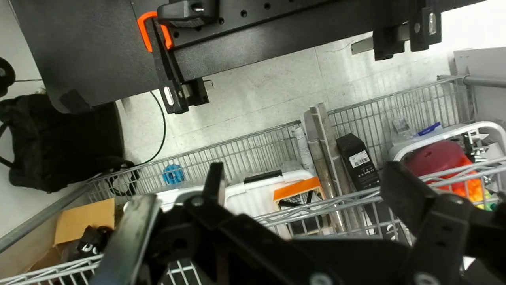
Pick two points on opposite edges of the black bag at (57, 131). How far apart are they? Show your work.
True size ≈ 27.2 cm
Endpoints: (45, 92), (73, 183)
Size in pixels = sqrt((73 - 45)^2 + (183 - 92)^2) = 95 px
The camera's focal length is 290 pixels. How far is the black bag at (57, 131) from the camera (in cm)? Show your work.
Distance = focal length * true size / size in pixels = 290 * 27.2 / 95 = 83.0 cm
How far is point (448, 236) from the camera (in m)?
0.08
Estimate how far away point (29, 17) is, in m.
0.33
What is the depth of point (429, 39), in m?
0.27
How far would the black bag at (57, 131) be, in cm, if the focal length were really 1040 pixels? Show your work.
Distance = focal length * true size / size in pixels = 1040 * 27.2 / 95 = 297.8 cm
